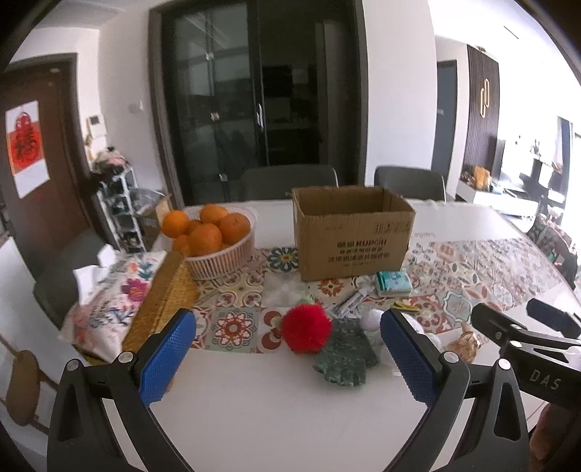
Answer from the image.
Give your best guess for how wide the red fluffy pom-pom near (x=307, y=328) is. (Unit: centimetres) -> 7.6 cm
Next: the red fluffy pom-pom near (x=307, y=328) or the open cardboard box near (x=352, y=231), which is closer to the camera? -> The red fluffy pom-pom
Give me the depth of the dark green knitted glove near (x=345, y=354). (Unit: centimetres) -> 28.9 cm
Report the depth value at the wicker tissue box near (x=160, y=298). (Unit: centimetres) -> 31.0 cm
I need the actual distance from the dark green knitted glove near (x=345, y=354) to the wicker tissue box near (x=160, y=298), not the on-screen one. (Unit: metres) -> 0.298 m
